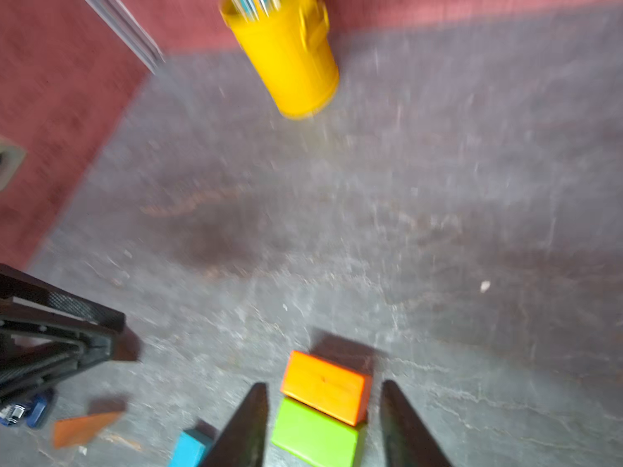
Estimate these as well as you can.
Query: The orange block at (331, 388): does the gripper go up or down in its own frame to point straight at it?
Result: down
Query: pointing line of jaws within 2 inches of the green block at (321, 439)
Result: no
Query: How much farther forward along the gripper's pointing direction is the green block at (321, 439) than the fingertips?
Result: 5.1 centimetres
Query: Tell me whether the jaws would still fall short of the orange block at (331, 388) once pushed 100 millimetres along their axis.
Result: no
